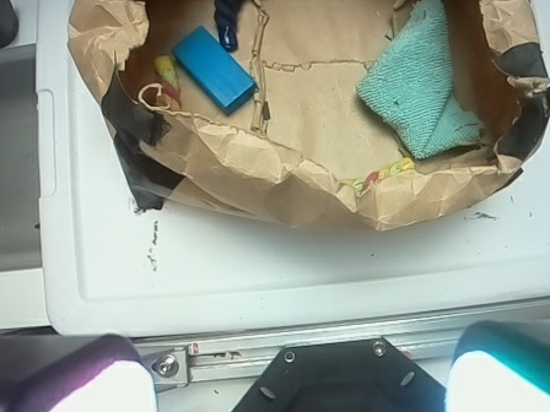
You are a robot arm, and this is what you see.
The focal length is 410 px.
the spot at pixel (109, 167) range from camera ... 0.313 m.
distance the spot at pixel (276, 1) to the blue block at (213, 69) ... 0.077 m.
the spot at pixel (359, 98) camera depth ... 0.301 m.
point-to-point distance the spot at pixel (394, 302)–the spot at pixel (500, 275) ... 0.081 m.
the blue block at (213, 69) distance from viewpoint ... 0.296 m.
d(the spot at pixel (109, 167), the spot at pixel (359, 98)) ... 0.197 m.
3D dist the spot at pixel (242, 31) to the spot at pixel (468, 276) ... 0.252 m.
